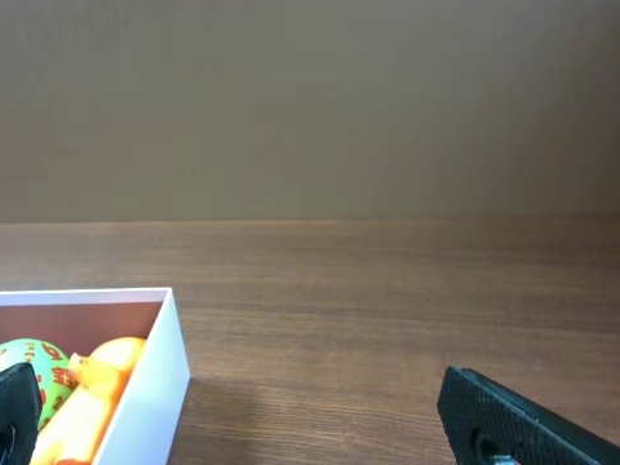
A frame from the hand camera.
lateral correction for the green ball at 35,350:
left
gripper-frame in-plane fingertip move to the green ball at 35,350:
left 0.142 m, down 0.114 m
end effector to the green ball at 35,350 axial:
0.143 m
